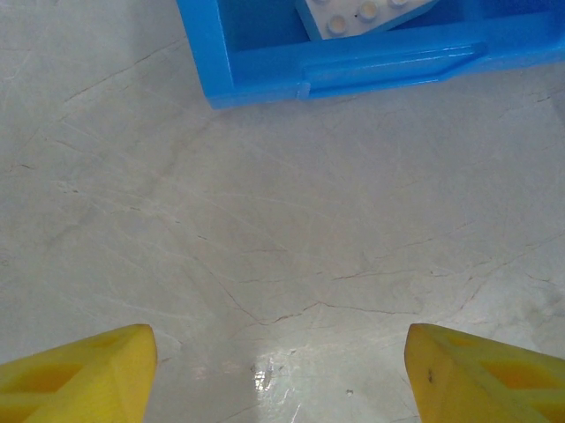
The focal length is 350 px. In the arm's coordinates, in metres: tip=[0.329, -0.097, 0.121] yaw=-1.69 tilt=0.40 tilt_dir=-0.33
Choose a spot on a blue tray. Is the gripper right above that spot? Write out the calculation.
Blue tray: pixel (256, 56)
Going straight down, the gripper lands at: (263, 263)
Error right in the image ≈ -0.004 m
Error up in the image ≈ 0.090 m
Image right, in the arm's axes = (cos(yaw), sin(yaw)) = (cos(-1.69), sin(-1.69)) = (-0.119, -0.993)
Image up, in the arm's axes = (-sin(yaw), cos(yaw)) = (0.993, -0.119)
Move = error right × image right + error up × image up = -0.004 × (-0.119, -0.993) + 0.090 × (0.993, -0.119) = (0.090, -0.007) m
Goal = tip + move = (0.329, -0.097) + (0.090, -0.007) = (0.419, -0.104) m
Length of the move = √(0.090² + (-0.007)²) = 0.090 m
Lined up (within 0.02 m)? 0.090 ≥ 0.02, so no
